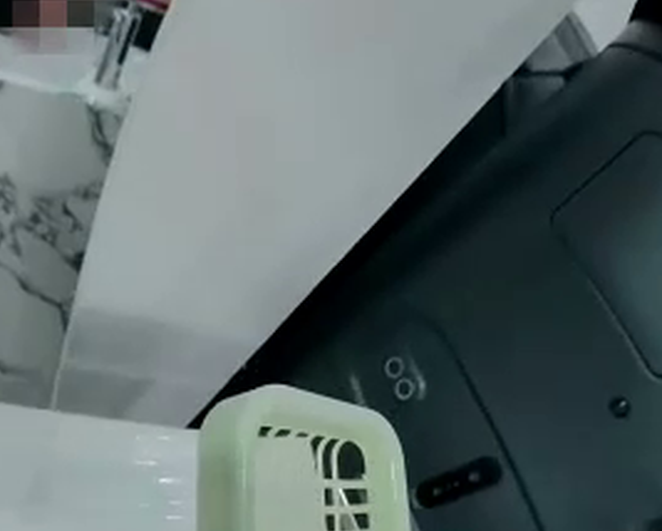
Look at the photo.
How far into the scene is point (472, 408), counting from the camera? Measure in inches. 12.6
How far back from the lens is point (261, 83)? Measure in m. 0.272
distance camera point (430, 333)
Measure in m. 0.366
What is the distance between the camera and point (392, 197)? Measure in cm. 37.3
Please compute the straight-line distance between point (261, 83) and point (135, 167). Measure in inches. 4.6
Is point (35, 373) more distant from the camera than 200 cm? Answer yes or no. No.
